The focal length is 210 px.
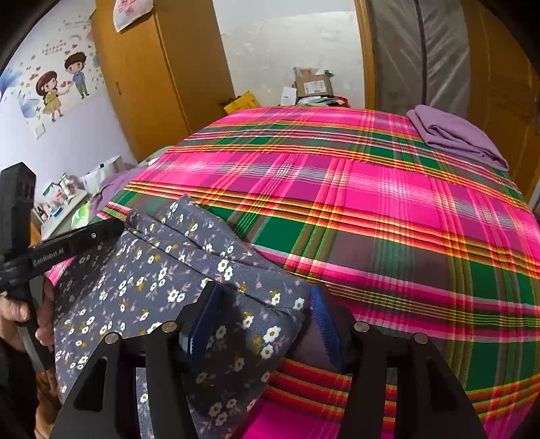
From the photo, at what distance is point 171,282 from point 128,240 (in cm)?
8.1

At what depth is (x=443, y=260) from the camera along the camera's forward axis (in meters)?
0.129

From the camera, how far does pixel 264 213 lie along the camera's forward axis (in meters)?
0.205

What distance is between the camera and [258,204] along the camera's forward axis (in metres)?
0.218

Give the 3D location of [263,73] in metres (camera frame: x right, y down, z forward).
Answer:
(-0.041, -1.103, 1.139)

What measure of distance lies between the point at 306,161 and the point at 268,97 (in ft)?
4.379

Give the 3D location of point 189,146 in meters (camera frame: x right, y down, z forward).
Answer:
(-0.176, -0.188, 0.407)

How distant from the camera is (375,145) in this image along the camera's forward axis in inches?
10.94

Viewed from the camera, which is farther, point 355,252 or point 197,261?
point 355,252

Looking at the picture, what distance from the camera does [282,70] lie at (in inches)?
42.21

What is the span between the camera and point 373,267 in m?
0.142

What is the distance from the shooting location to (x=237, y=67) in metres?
1.161

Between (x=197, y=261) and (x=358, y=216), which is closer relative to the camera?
(x=197, y=261)

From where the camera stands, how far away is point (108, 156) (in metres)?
1.252

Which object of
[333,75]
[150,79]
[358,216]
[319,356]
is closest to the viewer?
[319,356]

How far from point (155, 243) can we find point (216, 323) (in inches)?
3.73

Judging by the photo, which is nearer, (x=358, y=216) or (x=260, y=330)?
(x=260, y=330)

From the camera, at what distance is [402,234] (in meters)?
0.157

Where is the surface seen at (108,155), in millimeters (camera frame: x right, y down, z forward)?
(-1330, -625, 1245)

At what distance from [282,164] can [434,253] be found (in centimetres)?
21.2

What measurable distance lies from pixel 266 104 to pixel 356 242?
1502mm

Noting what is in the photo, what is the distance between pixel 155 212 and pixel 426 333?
31.4cm

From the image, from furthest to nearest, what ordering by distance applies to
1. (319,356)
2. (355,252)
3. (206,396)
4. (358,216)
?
(358,216) > (355,252) > (319,356) > (206,396)
